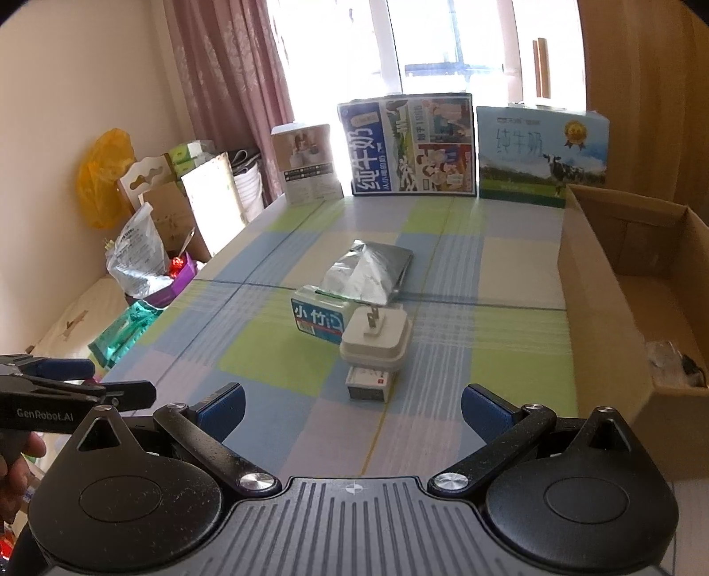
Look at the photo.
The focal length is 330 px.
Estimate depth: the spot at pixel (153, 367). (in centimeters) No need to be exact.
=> 39 cm
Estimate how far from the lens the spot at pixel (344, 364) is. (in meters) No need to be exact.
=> 0.35 m
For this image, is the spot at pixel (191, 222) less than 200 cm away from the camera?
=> yes
